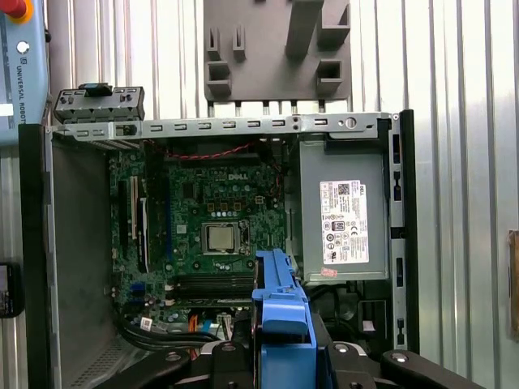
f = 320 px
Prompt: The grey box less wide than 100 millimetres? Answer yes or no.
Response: Yes

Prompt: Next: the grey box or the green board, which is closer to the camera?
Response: The grey box

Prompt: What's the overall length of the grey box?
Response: 117 millimetres

